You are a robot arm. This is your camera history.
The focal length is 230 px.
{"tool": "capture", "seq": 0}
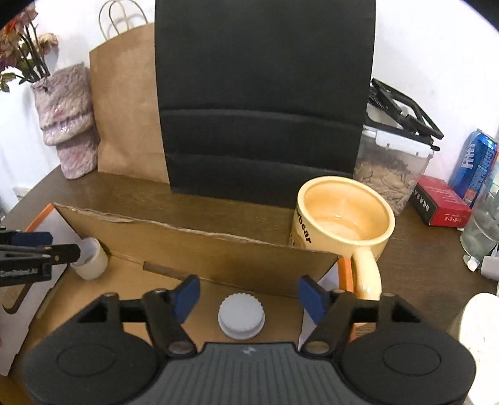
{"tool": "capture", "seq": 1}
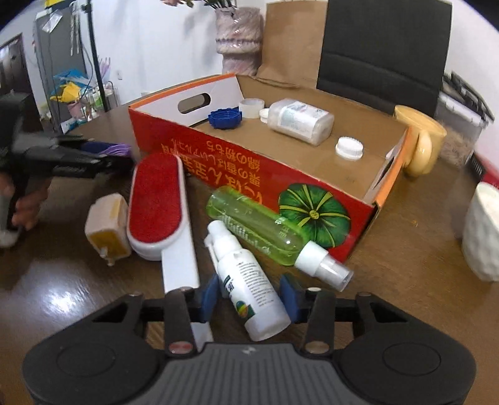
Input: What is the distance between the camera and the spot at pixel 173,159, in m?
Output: about 0.240 m
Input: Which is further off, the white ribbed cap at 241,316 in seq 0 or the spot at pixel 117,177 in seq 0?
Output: the spot at pixel 117,177 in seq 0
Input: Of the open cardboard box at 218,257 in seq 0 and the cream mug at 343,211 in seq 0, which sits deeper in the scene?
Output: the cream mug
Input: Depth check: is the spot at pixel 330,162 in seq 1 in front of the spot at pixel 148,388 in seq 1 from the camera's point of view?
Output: no
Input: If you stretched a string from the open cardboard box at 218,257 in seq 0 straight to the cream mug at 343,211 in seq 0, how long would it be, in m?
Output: about 0.138 m
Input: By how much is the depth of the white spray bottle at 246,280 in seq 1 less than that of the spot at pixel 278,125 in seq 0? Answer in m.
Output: 0.117 m
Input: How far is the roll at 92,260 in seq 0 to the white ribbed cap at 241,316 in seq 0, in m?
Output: about 0.176 m
